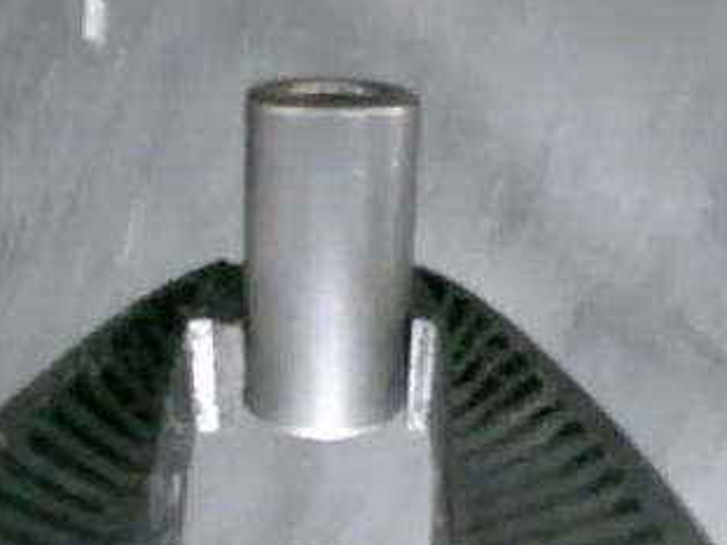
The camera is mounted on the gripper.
In the real world, how wide is the grey sleeve at x=330, y=207? Use a full sentence.
=> The true width of the grey sleeve at x=330, y=207 is 2.0 cm.
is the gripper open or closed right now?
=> It's closed on a metal cylinder, with a finger against each side.
Can u tell how long the grey sleeve at x=330, y=207 is
Use a full sentence.
=> A ruler laid along the grey sleeve at x=330, y=207 would read about 4.2 cm.
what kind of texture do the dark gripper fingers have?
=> They have a ribbed texture, with rows of slats and gaps between them.
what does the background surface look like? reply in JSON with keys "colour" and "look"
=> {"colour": "grey", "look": "plain with faint streaks and blurry patches"}
